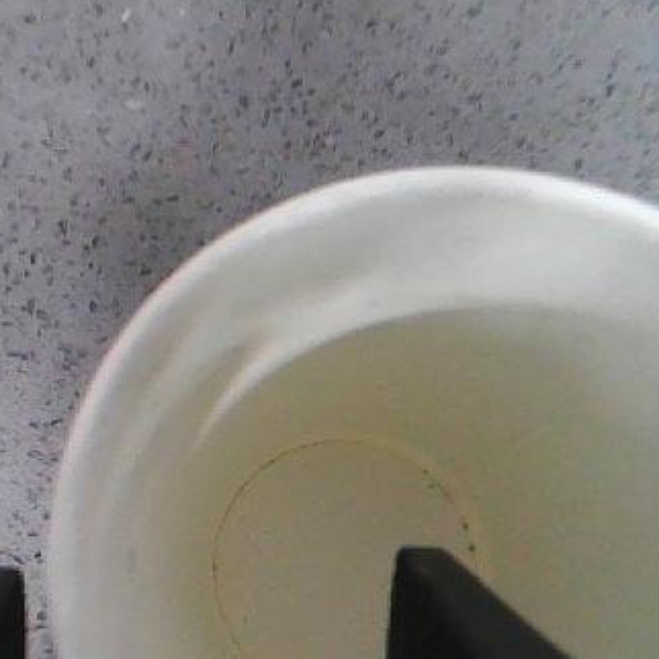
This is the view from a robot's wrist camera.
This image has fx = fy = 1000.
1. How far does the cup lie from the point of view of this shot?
6.0 in.
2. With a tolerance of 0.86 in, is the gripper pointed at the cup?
No.
